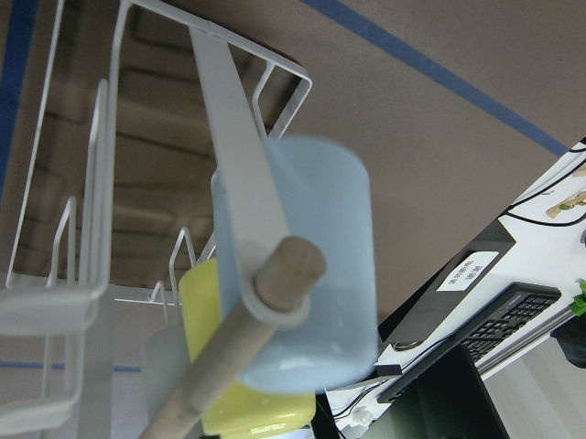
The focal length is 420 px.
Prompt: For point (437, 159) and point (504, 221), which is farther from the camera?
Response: point (504, 221)

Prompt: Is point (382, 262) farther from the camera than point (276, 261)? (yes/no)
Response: yes

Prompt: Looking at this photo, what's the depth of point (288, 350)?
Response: ~0.133 meters

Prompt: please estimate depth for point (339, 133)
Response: ~0.293 meters

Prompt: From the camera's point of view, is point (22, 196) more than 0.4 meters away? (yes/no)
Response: no

